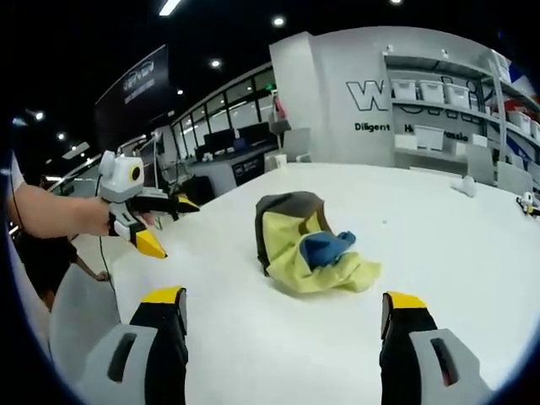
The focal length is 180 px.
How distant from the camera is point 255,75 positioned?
3121mm

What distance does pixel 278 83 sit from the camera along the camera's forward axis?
2.262 metres

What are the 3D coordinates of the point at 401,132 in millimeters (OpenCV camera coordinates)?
(1651, -1082, 1850)

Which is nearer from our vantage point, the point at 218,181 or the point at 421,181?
the point at 421,181

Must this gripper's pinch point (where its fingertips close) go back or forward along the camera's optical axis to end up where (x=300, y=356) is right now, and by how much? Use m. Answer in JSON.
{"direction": "forward", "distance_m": 0.053}

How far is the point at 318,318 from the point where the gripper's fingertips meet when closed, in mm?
158

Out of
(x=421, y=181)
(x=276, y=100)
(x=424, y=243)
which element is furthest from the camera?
(x=276, y=100)

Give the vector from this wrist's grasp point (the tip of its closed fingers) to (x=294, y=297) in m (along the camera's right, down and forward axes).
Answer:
(0.014, 0.091, 0.151)

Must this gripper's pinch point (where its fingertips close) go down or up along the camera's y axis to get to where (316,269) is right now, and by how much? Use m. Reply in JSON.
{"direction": "down", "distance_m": 0.037}

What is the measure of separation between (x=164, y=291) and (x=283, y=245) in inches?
9.85

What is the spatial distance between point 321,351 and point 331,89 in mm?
2866

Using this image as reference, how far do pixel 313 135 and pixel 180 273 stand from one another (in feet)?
8.188

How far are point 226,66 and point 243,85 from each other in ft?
2.250

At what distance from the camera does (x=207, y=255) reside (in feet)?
1.394

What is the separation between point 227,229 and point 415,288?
0.508 metres

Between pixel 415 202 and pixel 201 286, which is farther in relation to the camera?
pixel 415 202

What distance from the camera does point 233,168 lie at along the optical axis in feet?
7.378

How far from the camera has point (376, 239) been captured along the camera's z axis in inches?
14.41

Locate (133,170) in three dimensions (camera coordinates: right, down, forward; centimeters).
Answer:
(-23.1, -6.4, 20.6)

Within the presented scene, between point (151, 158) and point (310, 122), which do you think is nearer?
point (151, 158)

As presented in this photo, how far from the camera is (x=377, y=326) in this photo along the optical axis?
193 millimetres

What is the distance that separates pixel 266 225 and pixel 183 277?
245 millimetres

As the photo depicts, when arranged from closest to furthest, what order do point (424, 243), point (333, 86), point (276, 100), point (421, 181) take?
1. point (424, 243)
2. point (421, 181)
3. point (333, 86)
4. point (276, 100)

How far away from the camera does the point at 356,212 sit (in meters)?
0.488

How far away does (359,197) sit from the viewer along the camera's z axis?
0.574 meters

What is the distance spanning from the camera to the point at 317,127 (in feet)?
7.593

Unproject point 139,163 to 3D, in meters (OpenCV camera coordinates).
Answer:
(-0.231, -0.079, 0.218)
